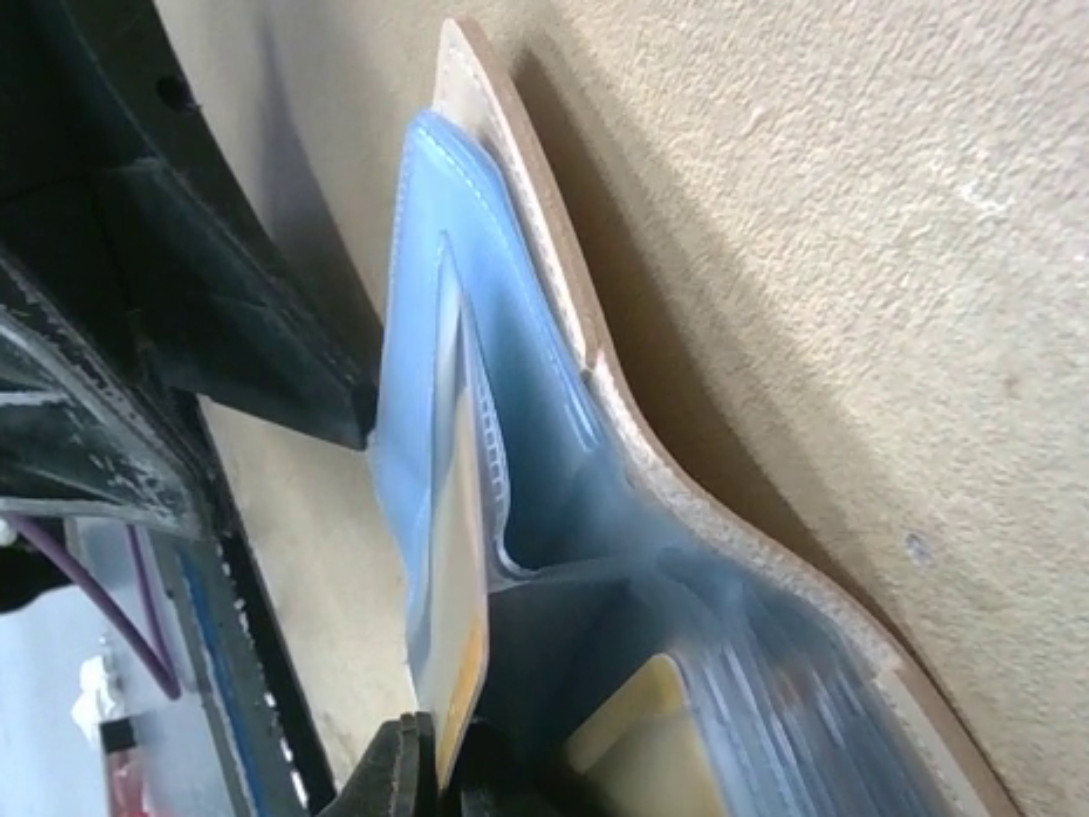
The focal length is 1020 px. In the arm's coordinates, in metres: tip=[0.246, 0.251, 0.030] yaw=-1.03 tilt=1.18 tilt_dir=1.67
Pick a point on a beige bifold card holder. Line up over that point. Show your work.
Beige bifold card holder: pixel (675, 668)
Going straight down, the gripper lands at: (576, 724)
Gap right in the picture ≈ 0.031 m
Gap up in the picture ≈ 0.027 m
Picture right, in the arm's axes = (cos(yaw), sin(yaw)) = (cos(-1.03), sin(-1.03)) = (0.515, -0.857)
Picture up, in the arm's axes = (-sin(yaw), cos(yaw)) = (0.857, 0.515)
Move = gap right × picture right + gap up × picture up = 0.031 × (0.515, -0.857) + 0.027 × (0.857, 0.515) = (0.039, -0.013) m
Target = tip + move = (0.246, 0.251) + (0.039, -0.013) = (0.285, 0.238) m
Distance to move = √(0.039² + (-0.013)²) = 0.041 m
Lined up to begin with (within 0.02 m)? 0.041 ≥ 0.02, so no
